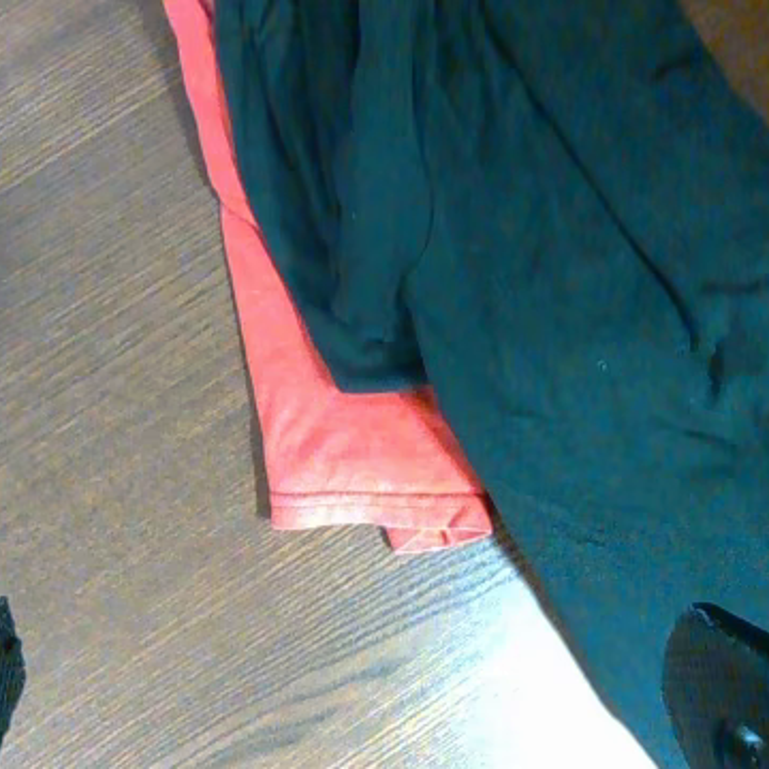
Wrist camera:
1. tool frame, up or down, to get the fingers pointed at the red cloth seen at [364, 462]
Down
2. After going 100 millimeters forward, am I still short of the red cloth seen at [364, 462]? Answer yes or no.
Yes
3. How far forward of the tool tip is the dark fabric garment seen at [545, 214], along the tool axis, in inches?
About 8.7 inches
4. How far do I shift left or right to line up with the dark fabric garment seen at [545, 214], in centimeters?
Right: 8.4 centimeters
